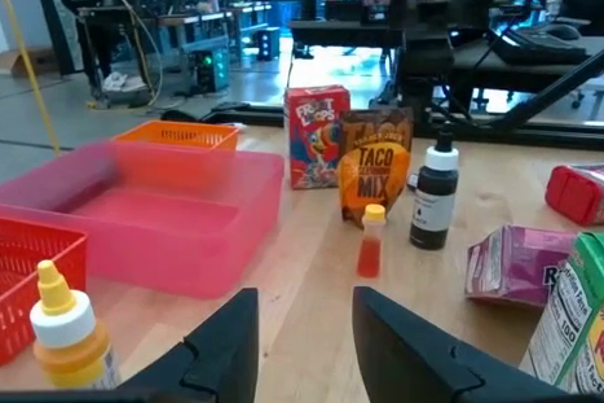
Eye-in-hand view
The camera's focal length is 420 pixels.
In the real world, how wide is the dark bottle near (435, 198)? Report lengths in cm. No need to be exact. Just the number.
3
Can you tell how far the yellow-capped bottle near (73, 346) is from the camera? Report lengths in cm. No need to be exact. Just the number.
20
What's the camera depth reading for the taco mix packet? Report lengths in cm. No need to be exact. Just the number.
41
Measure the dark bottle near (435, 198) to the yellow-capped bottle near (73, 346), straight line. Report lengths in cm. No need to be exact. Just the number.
32
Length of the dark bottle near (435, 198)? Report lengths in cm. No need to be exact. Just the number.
11
